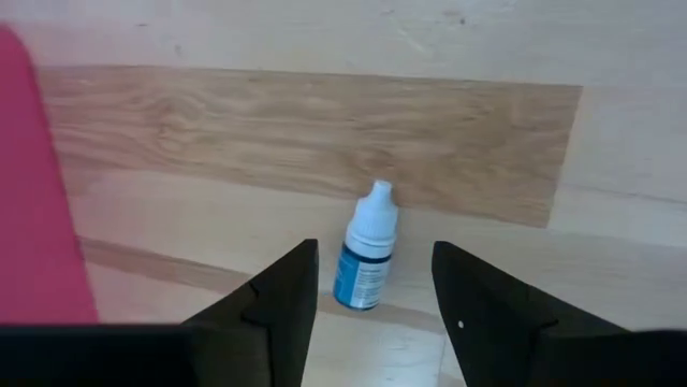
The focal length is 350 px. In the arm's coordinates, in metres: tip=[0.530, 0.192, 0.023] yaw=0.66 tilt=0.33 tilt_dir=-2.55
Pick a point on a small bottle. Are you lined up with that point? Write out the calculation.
Small bottle: at (370, 231)
Where the gripper would land: (388, 235)
Offset right in the image ≈ -0.006 m
Offset up in the image ≈ 0.001 m
Image right, in the arm's axes = (cos(yaw), sin(yaw)) = (cos(0.66), sin(0.66)) = (0.790, 0.613)
Image up, in the arm's axes = (-sin(yaw), cos(yaw)) = (-0.613, 0.790)
Move = offset right × image right + offset up × image up = -0.006 × (0.790, 0.613) + 0.001 × (-0.613, 0.790) = (-0.005, -0.003) m
New position = tip + move = (0.530, 0.192) + (-0.005, -0.003) = (0.525, 0.189) m
Distance to move = √((-0.005)² + (-0.003)²) = 0.006 m
Lined up (within 0.02 m)? 0.006 < 0.02, so yes
